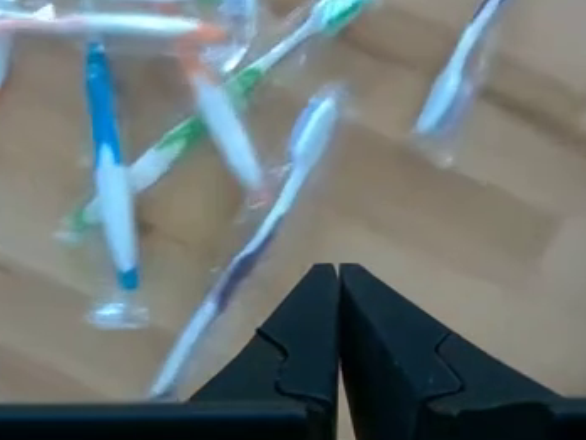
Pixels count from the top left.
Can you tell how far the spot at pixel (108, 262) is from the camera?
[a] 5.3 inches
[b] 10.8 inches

[b] 10.8 inches

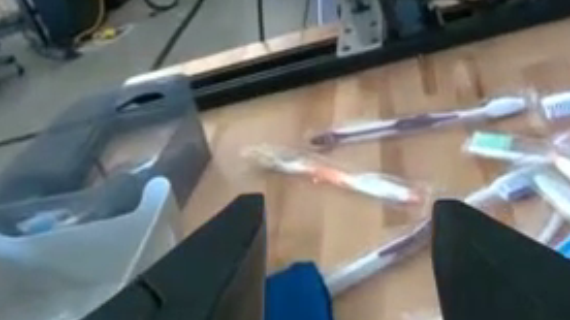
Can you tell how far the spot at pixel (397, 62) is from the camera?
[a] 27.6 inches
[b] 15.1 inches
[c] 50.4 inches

[a] 27.6 inches

